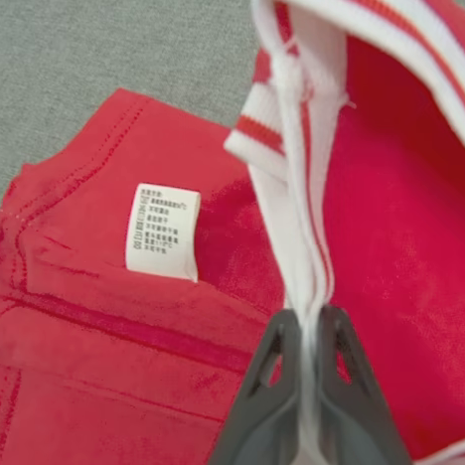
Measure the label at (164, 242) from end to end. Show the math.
True size: about 3.0 cm
Edges: (159, 275), (173, 187)
Size in pixels = sqrt((173 - 159)^2 + (275 - 187)^2) = 89 px
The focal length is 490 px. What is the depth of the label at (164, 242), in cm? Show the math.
Distance from the camera = focal length * true size / size in pixels = 490 * 3.0 / 89 = 16.5 cm
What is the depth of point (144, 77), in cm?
22.7
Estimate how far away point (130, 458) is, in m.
0.175
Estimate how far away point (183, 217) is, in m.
0.163
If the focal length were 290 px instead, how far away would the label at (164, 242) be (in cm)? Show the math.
Distance from the camera = focal length * true size / size in pixels = 290 * 3.0 / 89 = 9.8 cm
